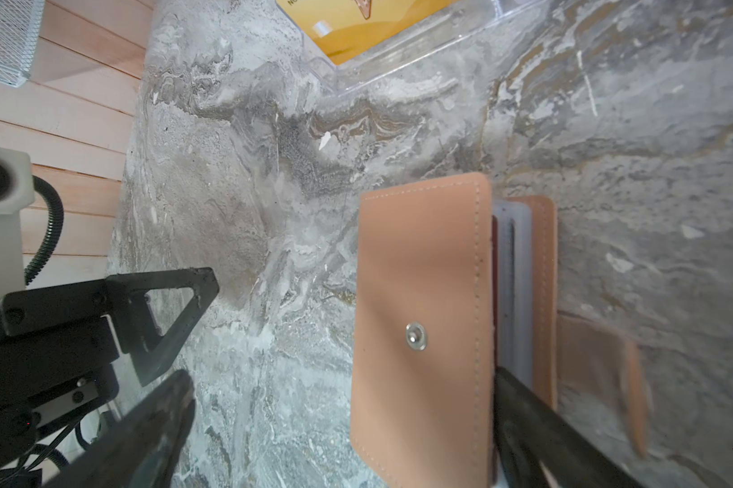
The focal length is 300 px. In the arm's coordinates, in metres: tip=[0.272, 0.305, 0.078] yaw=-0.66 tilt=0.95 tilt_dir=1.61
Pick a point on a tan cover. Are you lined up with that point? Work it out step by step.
Tan cover: pixel (419, 417)
Where the gripper would land if lowered straight down: (381, 367)
Error right in the image ≈ 0.015 m
Error up in the image ≈ -0.013 m
Image right, in the arm's axes = (cos(yaw), sin(yaw)) = (cos(-0.66), sin(-0.66)) = (0.790, -0.613)
Image up, in the arm's axes = (-sin(yaw), cos(yaw)) = (0.613, 0.790)
Move = error right · image right + error up · image up = 0.015 · (0.790, -0.613) + (-0.013) · (0.613, 0.790) = (0.004, -0.019) m
Goal = tip + move = (0.272, 0.305) + (0.004, -0.019) = (0.276, 0.286) m
Length of the move = √(0.004² + (-0.019)²) = 0.019 m
Lined up (within 0.02 m)? 0.019 < 0.02, so yes
